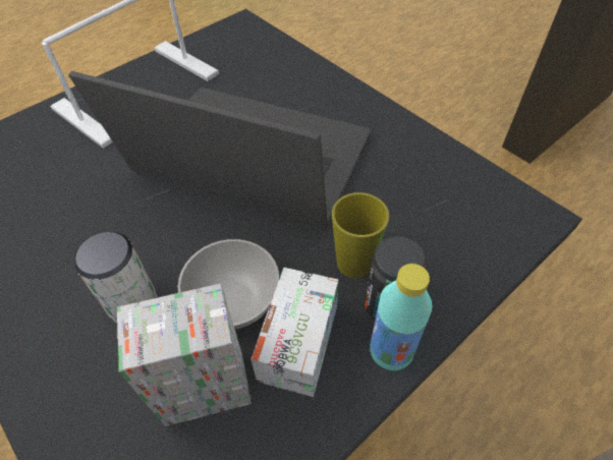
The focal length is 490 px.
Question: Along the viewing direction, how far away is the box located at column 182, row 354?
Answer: Approx. 43.5 centimetres

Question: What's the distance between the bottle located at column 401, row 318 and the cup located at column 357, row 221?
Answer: Approx. 19.1 centimetres

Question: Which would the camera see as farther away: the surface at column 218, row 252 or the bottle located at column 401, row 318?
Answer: The surface at column 218, row 252

